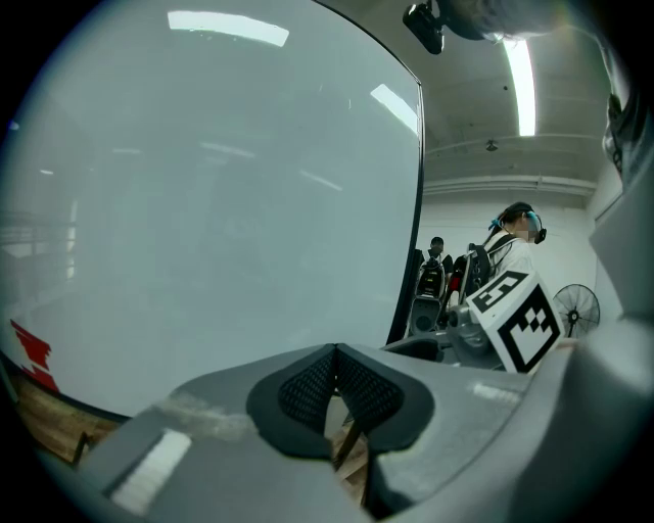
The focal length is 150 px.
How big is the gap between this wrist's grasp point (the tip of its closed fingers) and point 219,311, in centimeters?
12.7

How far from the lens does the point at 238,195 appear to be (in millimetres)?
133

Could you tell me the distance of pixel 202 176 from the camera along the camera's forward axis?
111mm

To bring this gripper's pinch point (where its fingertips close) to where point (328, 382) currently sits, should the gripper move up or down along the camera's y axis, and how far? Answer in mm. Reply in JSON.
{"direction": "down", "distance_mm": 23}

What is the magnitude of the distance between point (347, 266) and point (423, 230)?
11.200ft

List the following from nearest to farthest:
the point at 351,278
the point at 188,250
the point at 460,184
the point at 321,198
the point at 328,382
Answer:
the point at 328,382 → the point at 188,250 → the point at 321,198 → the point at 351,278 → the point at 460,184

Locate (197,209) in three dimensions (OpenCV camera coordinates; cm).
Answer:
(-12.5, -5.1, 11.5)

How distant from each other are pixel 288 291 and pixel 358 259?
0.11 metres

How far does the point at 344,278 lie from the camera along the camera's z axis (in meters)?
0.22

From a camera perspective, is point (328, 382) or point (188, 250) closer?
point (328, 382)

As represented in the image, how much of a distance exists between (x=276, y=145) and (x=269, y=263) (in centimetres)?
13.2

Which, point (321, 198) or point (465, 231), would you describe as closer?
point (321, 198)

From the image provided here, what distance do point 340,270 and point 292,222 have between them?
91 mm

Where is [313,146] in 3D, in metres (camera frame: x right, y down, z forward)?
(-0.021, -0.144, 0.161)

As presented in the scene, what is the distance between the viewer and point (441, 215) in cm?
261.6

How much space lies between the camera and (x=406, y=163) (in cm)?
25.5

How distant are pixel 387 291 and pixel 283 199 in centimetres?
23.0

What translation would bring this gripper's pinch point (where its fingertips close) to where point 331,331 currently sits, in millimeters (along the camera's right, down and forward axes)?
(-6, 48, 110)

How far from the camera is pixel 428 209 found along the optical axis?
2.85 metres

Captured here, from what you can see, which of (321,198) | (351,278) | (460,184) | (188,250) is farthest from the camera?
(460,184)

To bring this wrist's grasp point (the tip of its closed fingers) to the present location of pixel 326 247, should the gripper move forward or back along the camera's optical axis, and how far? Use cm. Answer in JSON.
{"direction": "forward", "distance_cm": 8.4}

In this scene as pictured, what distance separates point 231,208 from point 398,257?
0.27 meters

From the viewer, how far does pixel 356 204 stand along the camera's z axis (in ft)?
0.68

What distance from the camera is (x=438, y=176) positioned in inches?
100.01

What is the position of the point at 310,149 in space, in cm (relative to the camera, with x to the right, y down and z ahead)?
(-2.4, -13.9, 16.0)

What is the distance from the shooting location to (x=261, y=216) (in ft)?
0.48
